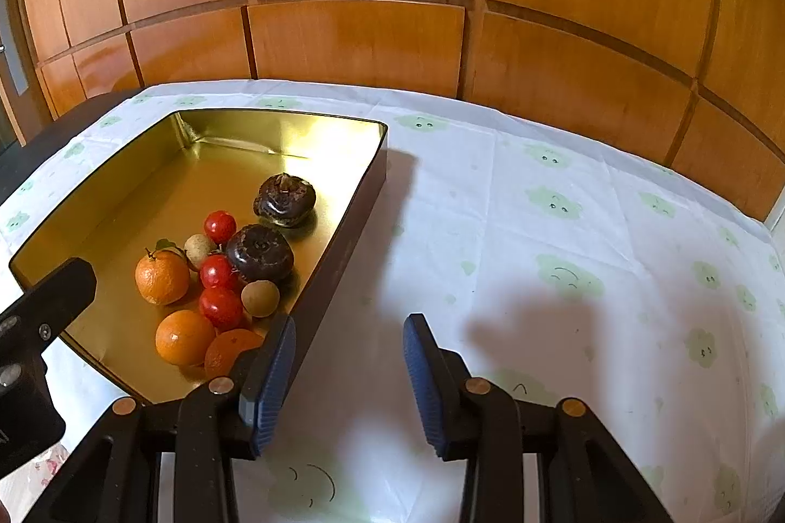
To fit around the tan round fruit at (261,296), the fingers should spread 0.024 m.
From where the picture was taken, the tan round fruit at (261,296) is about 0.200 m away.
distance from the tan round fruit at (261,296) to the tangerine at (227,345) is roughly 0.045 m
